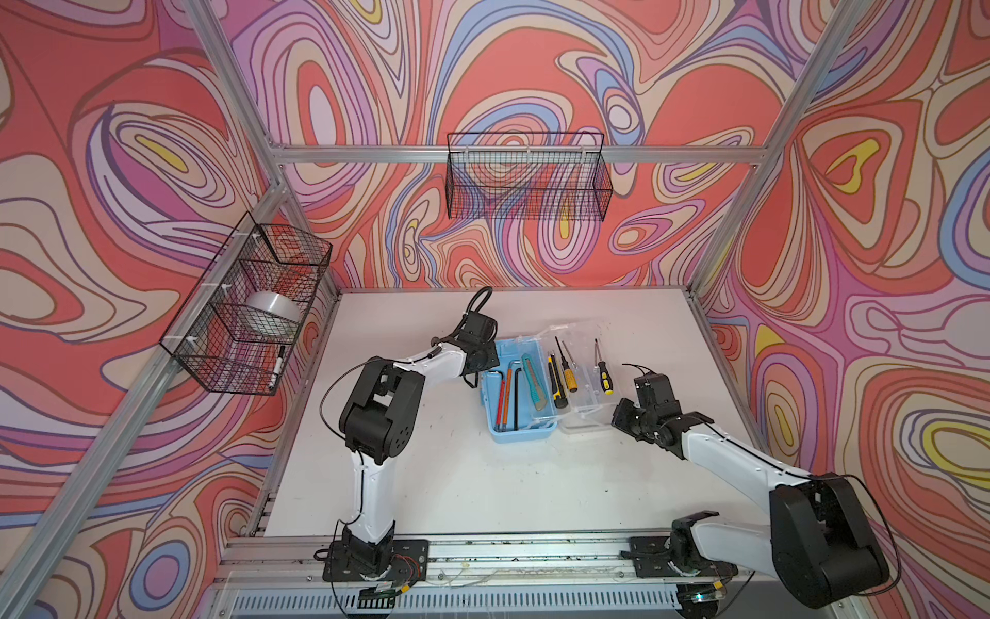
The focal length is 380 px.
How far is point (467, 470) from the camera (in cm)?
86.4
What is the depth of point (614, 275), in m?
1.258
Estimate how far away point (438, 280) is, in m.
1.254
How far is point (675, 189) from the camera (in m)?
1.028
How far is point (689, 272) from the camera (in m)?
1.248
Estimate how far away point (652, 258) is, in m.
1.202
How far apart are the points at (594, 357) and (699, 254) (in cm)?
57.2
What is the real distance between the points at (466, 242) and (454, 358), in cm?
54.2
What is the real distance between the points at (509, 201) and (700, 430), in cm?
74.1
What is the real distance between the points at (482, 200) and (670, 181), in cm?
50.8
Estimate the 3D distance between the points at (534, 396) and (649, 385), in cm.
27.3
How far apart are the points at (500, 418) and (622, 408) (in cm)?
29.6
